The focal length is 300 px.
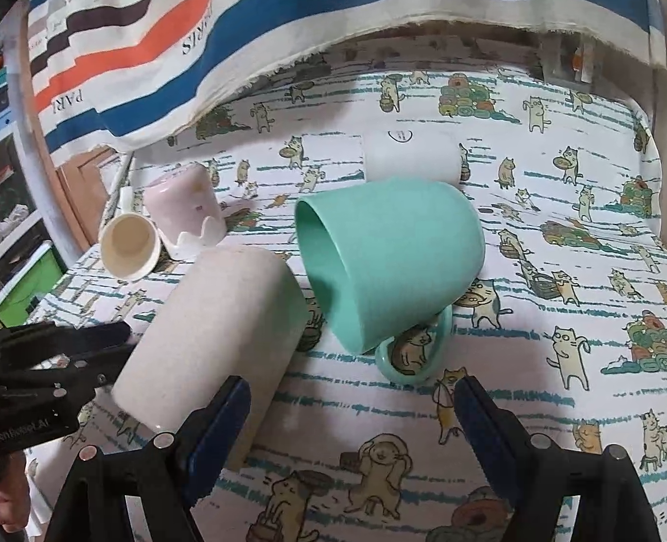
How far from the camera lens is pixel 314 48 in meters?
0.269

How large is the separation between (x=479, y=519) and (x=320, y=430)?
0.309 feet

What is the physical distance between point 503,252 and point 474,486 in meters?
0.195

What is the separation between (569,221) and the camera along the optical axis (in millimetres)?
281

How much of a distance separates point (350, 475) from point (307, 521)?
0.106 ft

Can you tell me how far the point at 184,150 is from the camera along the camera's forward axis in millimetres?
471

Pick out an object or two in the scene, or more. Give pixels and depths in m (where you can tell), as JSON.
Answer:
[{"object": "teal mug", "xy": [392, 257], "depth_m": 0.129}, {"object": "striped cloth", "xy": [254, 33]}, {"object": "cream cup", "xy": [128, 244], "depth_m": 0.305}, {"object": "speckled beige tumbler", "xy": [217, 330], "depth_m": 0.122}, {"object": "pink cup", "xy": [182, 203], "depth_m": 0.285}, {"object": "white cup", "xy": [412, 157], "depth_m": 0.300}]

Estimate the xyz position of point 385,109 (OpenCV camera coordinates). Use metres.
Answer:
(0.066, -0.221, 0.361)

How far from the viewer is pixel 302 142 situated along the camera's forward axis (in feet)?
1.375

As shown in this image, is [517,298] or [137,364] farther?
[517,298]

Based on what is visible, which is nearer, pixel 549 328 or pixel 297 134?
pixel 549 328

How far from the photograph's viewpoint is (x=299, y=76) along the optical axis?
43.7 cm

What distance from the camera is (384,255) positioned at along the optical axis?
0.128 m

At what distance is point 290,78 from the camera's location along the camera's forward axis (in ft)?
1.420

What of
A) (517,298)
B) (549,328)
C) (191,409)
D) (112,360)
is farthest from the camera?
(517,298)

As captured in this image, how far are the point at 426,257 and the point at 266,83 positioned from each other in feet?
1.454

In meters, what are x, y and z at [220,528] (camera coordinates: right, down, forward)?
(-0.061, 0.127, 0.101)

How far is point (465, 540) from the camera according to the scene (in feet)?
0.263
